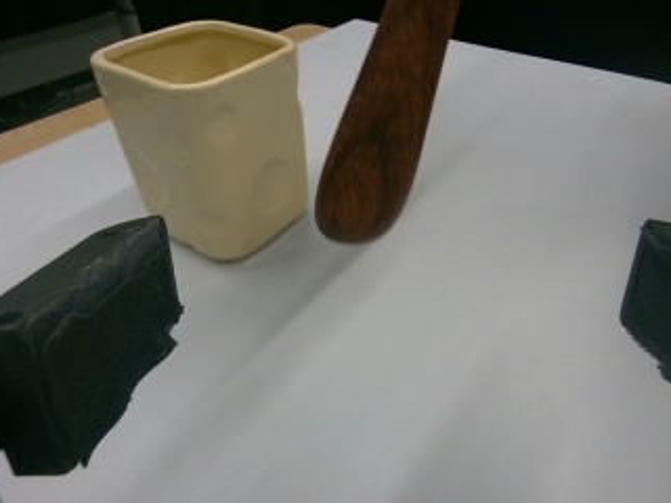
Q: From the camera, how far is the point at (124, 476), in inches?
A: roughly 7.4 inches
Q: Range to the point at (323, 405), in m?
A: roughly 0.205 metres
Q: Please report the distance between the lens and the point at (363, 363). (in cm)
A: roughly 22.1 centimetres
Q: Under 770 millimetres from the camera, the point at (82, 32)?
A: nope
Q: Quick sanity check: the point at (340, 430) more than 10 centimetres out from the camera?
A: yep
